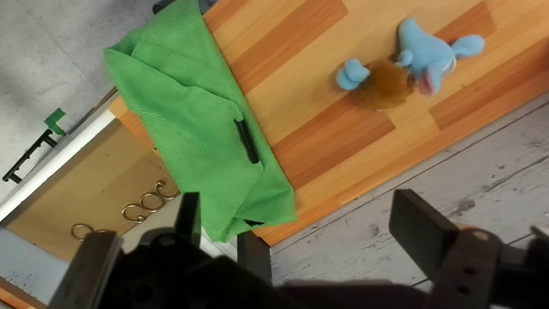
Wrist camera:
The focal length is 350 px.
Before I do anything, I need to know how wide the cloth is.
The estimated width of the cloth is 98 millimeters.
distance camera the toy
The depth of the toy is 293 millimeters.
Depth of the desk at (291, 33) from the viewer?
Measured from the camera, the desk is 297 millimeters away.
